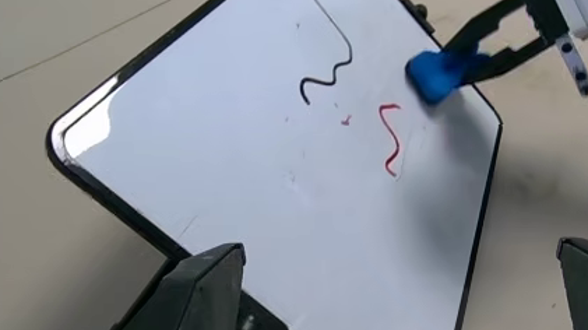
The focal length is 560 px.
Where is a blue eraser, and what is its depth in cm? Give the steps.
Location: (436, 74)
Edge pixels: (434, 52), (461, 85)
Span in pixels = sqrt((461 - 434)**2 + (85 - 52)**2) = 43 px
Actual span ~ 1.1 cm
Distance = focal length * actual span / span in pixels = 560 * 1.1 / 43 = 14.3 cm
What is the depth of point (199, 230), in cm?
8.5
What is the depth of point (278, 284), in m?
0.09
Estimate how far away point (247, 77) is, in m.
0.10
